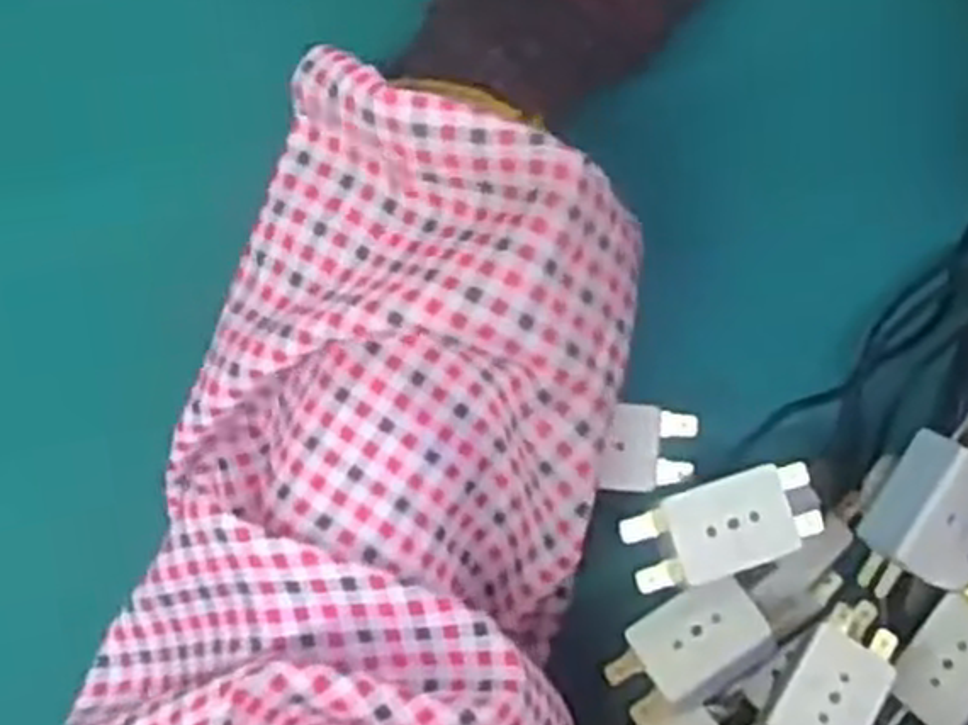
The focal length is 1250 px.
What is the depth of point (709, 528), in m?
0.363
